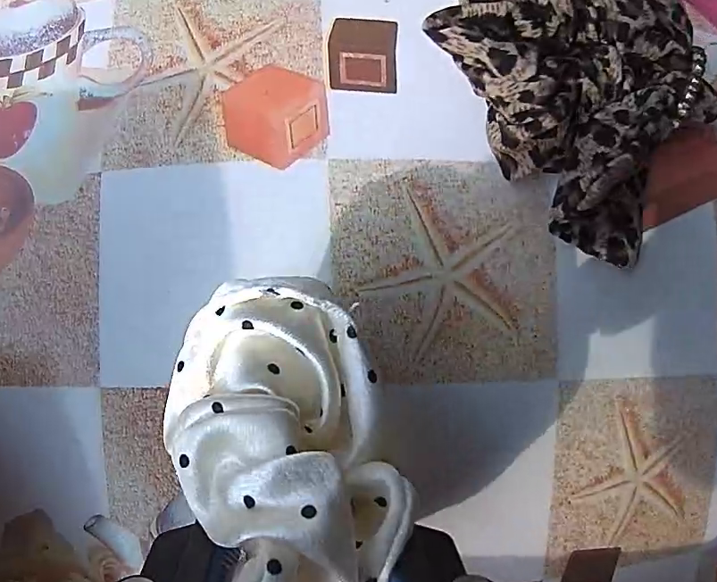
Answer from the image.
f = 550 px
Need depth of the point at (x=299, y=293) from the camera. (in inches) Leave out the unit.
4.2

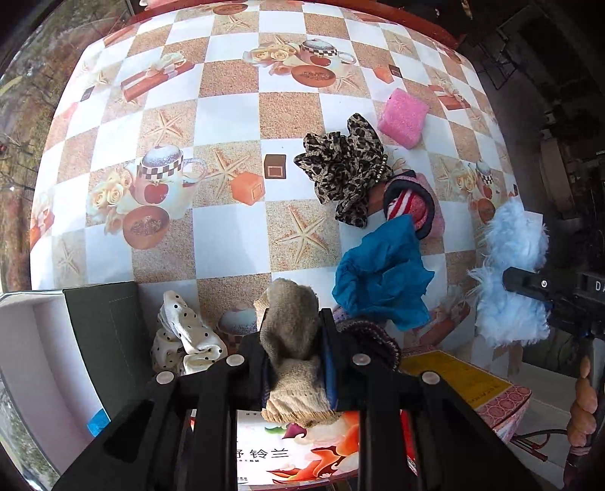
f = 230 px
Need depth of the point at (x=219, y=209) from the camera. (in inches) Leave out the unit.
7.5

